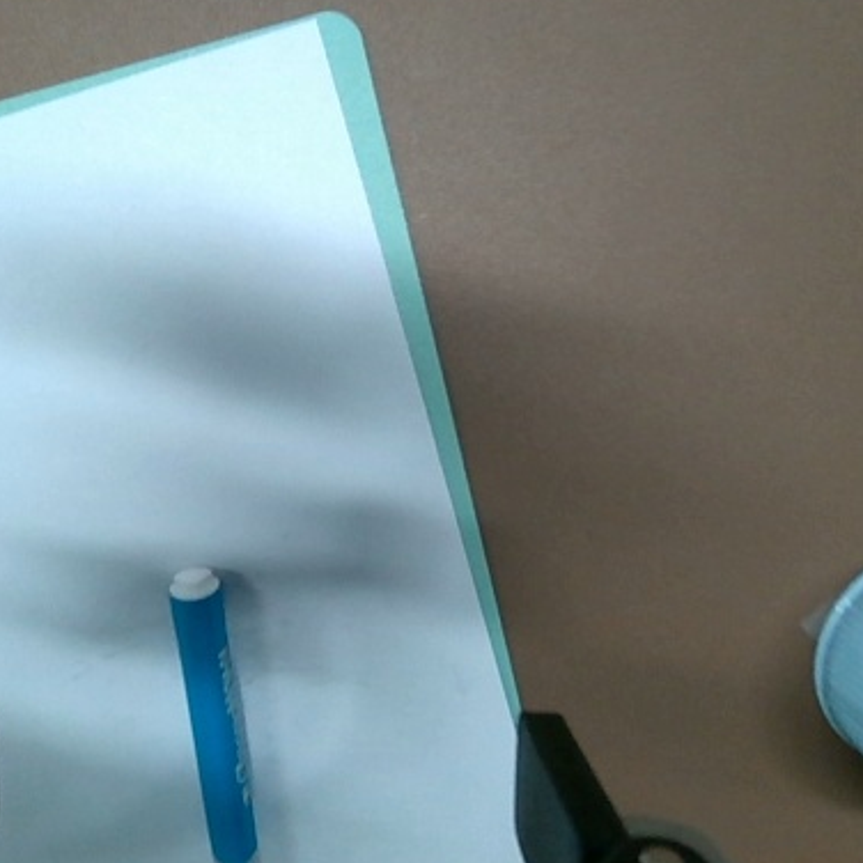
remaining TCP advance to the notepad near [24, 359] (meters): 0.108
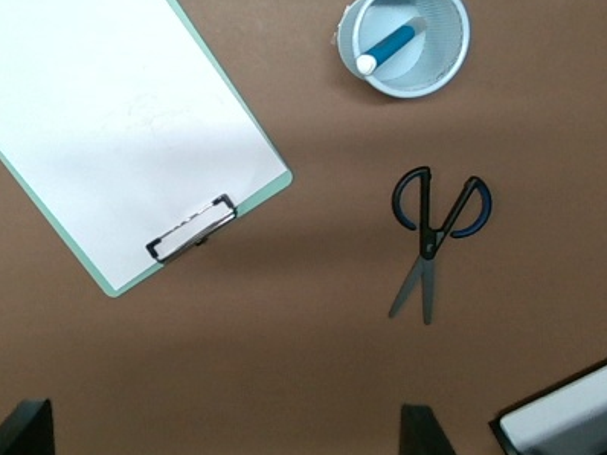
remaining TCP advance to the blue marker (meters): 0.338
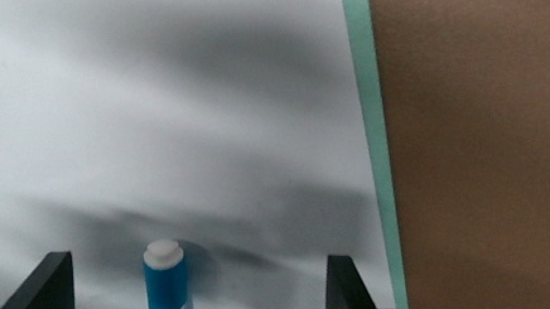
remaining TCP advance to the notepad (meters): 0.022
